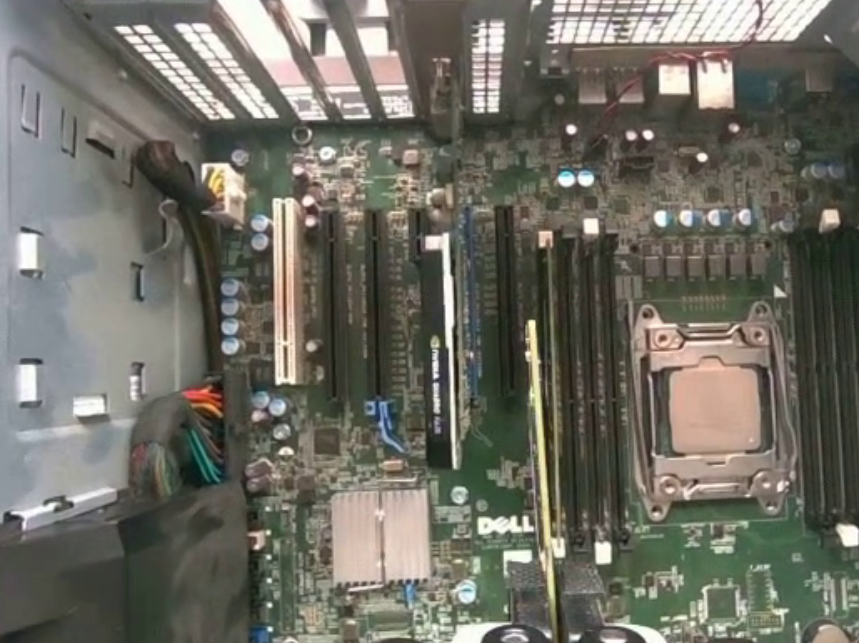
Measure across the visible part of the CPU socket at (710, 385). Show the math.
Real span ≈ 8.3 cm
Endpoints: (707, 323), (717, 498)
Apparent span = √((717 − 707)² + (498 − 323)²) = 175 px
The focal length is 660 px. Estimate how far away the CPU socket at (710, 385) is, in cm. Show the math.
Depth = focal length × real span ÷ apparent span = 660 × 8.3 ÷ 175 = 31.3 cm
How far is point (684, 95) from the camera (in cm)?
30.1
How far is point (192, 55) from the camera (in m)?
0.243
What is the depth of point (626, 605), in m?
0.312
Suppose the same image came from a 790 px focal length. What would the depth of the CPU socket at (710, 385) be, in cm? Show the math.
Depth = focal length × real span ÷ apparent span = 790 × 8.3 ÷ 175 = 37.5 cm
